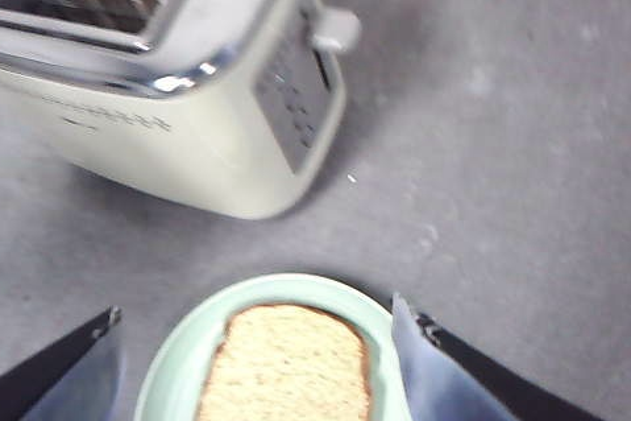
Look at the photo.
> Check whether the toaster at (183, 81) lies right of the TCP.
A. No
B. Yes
A
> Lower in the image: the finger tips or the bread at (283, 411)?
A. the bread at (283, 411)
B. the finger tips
A
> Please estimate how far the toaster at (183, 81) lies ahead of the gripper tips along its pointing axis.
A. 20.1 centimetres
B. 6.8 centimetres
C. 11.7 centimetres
A
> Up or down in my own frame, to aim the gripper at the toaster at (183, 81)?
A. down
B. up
B
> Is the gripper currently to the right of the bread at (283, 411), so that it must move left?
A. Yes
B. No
B
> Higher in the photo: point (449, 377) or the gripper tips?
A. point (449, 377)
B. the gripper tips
B
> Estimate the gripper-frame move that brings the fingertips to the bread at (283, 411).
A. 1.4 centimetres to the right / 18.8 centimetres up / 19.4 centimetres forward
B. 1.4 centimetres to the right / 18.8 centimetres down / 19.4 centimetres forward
B
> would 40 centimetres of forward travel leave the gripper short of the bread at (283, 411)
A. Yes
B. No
B
